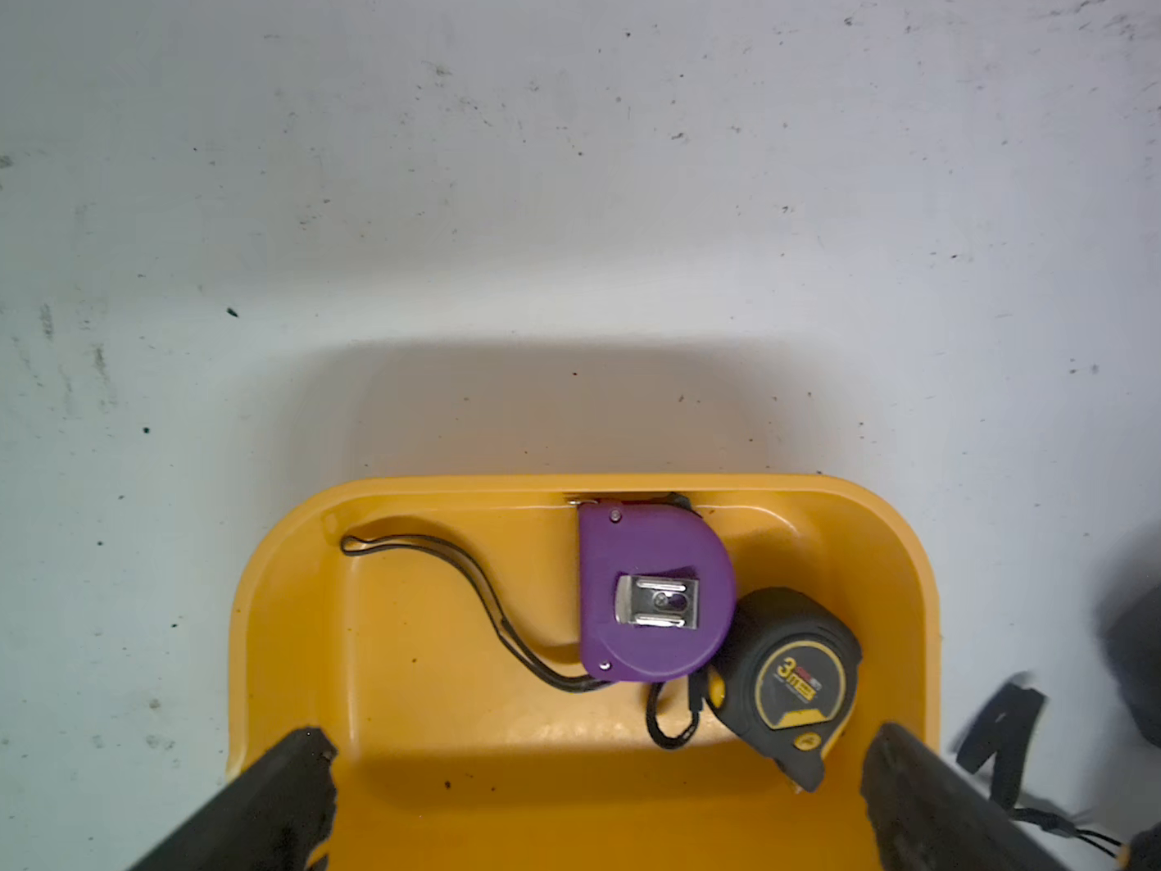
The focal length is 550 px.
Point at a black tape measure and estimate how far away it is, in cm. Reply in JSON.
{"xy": [785, 664], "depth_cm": 22.3}
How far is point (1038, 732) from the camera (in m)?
0.275
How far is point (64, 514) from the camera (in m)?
0.235
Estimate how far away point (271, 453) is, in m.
0.242
